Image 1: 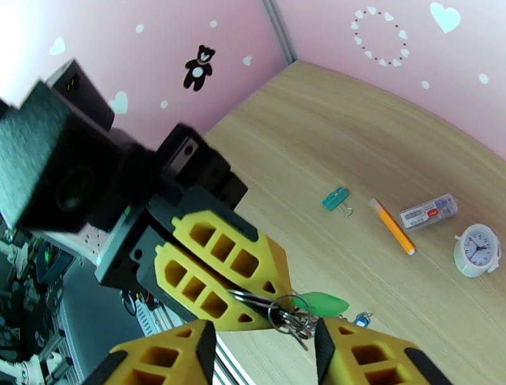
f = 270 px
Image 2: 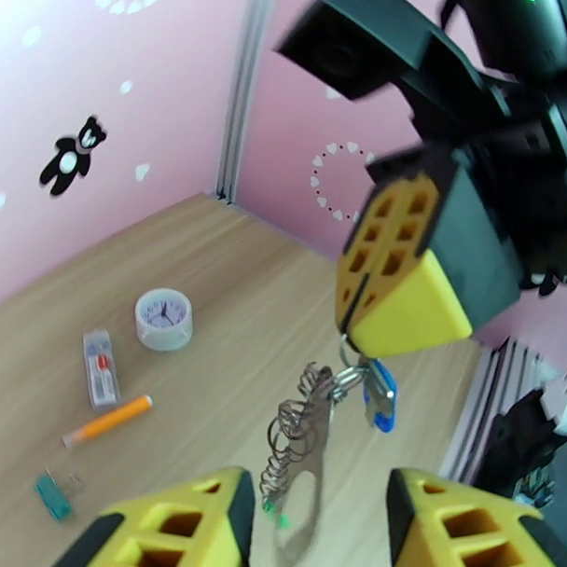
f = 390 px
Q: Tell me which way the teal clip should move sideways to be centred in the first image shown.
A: Left
